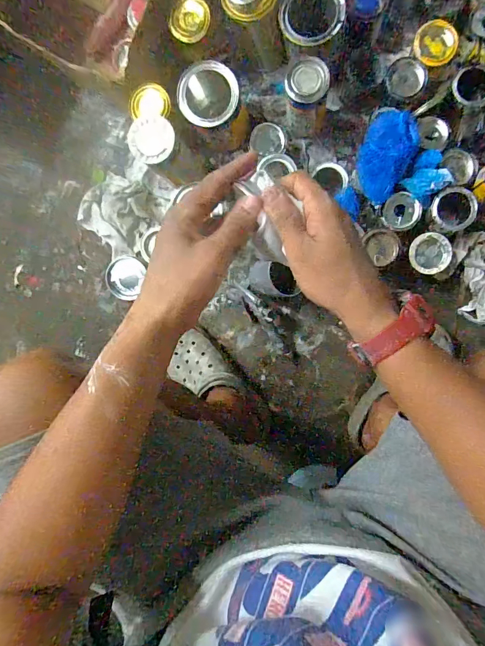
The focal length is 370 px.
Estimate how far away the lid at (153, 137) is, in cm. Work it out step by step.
Endpoints: (150, 115), (150, 165)
Actual span ≈ 7.8 cm
Apparent span = 165 - 115 = 50 px
Depth = focal length × actual span / apparent span = 370 × 7.8 / 50 = 57.7 cm
